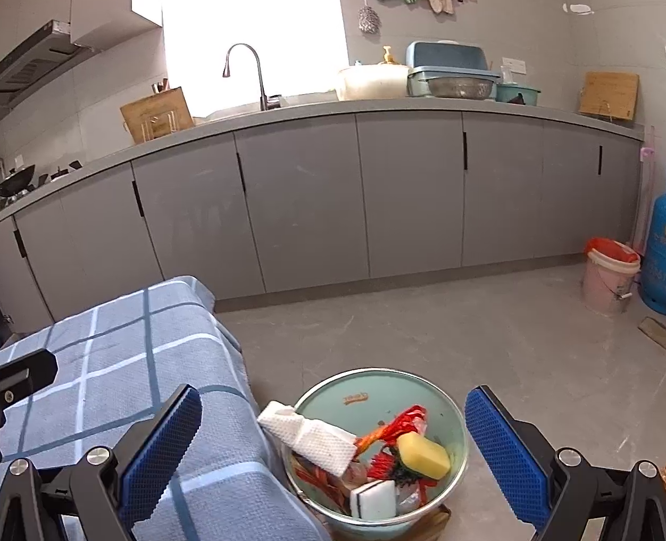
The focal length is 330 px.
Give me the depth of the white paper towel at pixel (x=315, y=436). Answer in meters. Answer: around 0.311 m
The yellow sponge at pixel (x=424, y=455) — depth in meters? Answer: around 0.336 m
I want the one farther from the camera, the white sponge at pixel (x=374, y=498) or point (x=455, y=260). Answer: point (x=455, y=260)
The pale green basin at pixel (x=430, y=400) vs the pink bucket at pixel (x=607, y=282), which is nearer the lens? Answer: the pale green basin
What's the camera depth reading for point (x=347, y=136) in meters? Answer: around 1.082 m
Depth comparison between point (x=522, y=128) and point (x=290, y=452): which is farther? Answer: point (x=522, y=128)
